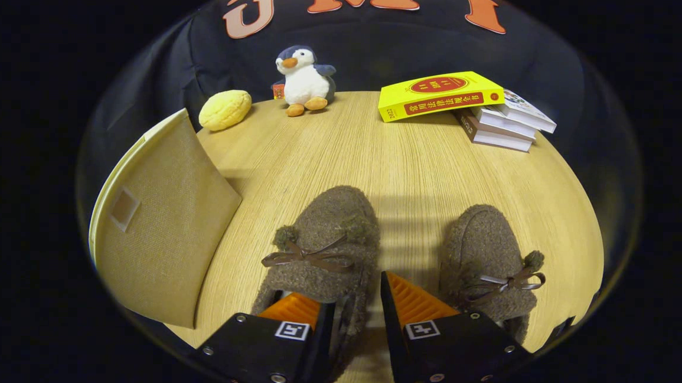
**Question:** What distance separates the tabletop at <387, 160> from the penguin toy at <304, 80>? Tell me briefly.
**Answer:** Around 316 millimetres.

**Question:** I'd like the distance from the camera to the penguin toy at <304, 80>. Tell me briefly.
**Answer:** Around 391 millimetres.

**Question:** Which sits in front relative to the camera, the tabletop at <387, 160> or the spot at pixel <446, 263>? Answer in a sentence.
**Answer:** The spot at pixel <446, 263> is the nearer one.

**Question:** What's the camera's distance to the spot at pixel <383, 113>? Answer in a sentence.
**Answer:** It's roughly 352 millimetres from the lens.

